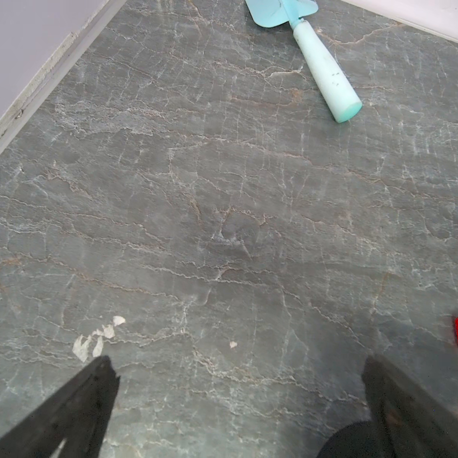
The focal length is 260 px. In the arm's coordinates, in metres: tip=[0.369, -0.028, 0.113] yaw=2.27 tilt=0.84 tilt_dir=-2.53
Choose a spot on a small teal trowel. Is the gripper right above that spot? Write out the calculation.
Small teal trowel: at (341, 100)
Where the gripper would land: (222, 351)
Gap right in the image ≈ 0.109 m
Gap up in the image ≈ 0.201 m
Image right, in the arm's axes = (cos(yaw), sin(yaw)) = (cos(2.27), sin(2.27)) = (-0.644, 0.765)
Image up, in the arm's axes = (-sin(yaw), cos(yaw)) = (-0.765, -0.644)
Move = gap right × image right + gap up × image up = 0.109 × (-0.644, 0.765) + 0.201 × (-0.765, -0.644) = (-0.224, -0.046) m
Goal = tip + move = (0.369, -0.028) + (-0.224, -0.046) = (0.145, -0.074) m
Distance to move = √((-0.224)² + (-0.046)²) = 0.229 m
Lined up (within 0.02 m)? 0.229 ≥ 0.02, so no
